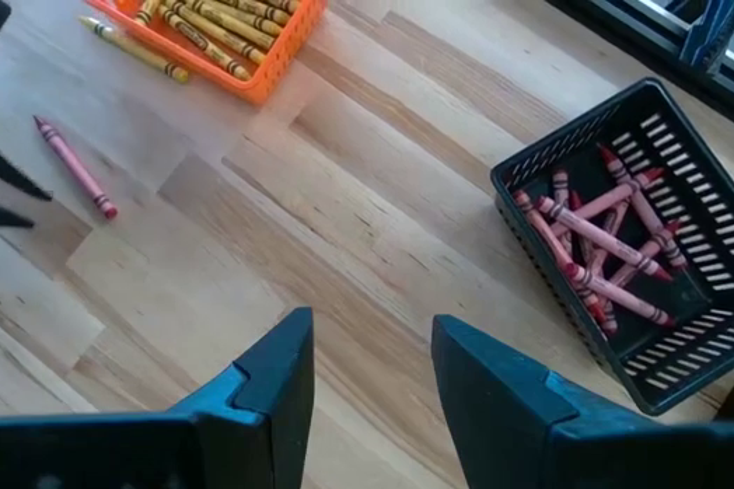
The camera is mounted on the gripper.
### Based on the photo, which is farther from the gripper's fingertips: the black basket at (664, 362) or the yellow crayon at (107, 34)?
The yellow crayon.

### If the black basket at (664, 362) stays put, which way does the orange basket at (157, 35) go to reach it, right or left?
Right.

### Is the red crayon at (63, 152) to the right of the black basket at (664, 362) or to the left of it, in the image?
Left.

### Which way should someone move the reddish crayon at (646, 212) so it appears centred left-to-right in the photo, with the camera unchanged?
Left.

